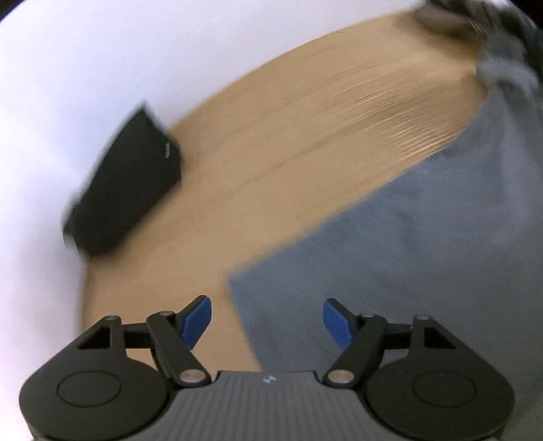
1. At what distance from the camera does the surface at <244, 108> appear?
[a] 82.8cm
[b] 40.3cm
b
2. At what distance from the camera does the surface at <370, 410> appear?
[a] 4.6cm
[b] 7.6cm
a
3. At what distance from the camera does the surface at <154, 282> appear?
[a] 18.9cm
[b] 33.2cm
b
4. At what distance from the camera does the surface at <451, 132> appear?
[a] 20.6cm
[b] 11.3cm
a
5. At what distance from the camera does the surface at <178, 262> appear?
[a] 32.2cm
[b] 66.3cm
a
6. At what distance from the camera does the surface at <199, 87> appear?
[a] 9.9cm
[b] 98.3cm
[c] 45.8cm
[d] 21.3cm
c
